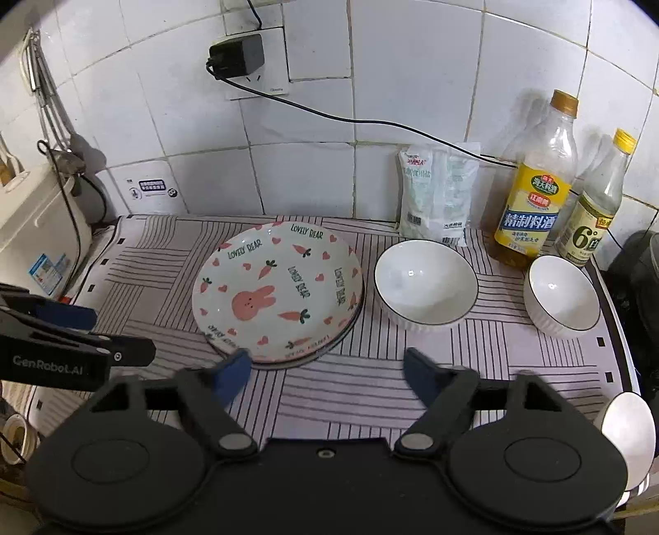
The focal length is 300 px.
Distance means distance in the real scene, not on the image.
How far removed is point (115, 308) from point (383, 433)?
1.325 ft

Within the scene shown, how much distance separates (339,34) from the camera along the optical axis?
25.8cm

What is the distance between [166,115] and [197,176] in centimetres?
11.8

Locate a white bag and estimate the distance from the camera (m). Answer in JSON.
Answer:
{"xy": [436, 197], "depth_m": 0.358}

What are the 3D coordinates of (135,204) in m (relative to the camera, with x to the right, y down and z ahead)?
(-0.368, -0.156, 0.500)

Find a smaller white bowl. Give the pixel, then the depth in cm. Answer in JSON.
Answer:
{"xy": [562, 294], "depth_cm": 32.6}

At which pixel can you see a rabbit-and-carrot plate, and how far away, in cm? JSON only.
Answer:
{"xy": [280, 288], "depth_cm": 36.6}

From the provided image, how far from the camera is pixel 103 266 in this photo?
0.432 m

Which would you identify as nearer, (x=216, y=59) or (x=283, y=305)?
(x=216, y=59)

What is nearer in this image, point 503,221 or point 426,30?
point 426,30

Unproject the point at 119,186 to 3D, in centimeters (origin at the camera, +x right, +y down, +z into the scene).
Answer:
(-39.2, -18.8, 46.7)

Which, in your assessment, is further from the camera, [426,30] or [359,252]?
[359,252]

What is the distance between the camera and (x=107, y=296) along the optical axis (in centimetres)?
39.9

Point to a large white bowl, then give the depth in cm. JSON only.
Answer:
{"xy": [426, 283], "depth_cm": 35.8}

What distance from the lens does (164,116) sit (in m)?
0.357

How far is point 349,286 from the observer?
0.340m

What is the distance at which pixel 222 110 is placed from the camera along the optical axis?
0.350m

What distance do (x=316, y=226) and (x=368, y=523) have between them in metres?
0.366

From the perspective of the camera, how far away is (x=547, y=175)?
27.0cm

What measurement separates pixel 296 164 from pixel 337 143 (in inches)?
2.69

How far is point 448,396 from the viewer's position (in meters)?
0.075
